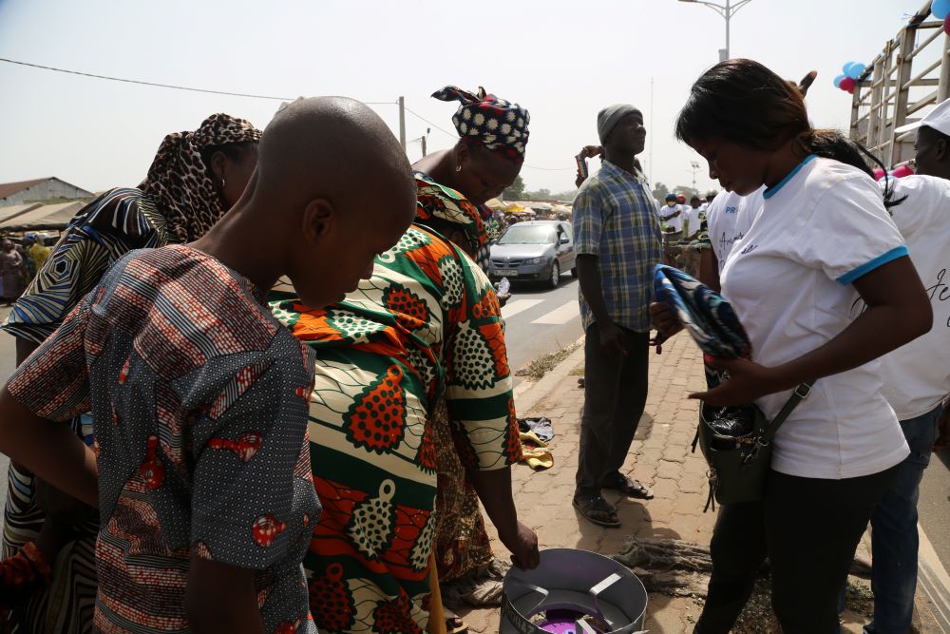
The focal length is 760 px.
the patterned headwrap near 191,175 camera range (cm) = 192.0
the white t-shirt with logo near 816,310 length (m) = 0.652
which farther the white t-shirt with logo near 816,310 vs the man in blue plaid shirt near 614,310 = man in blue plaid shirt
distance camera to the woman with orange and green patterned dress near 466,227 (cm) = 168.1
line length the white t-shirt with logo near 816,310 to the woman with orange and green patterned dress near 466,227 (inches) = 29.4
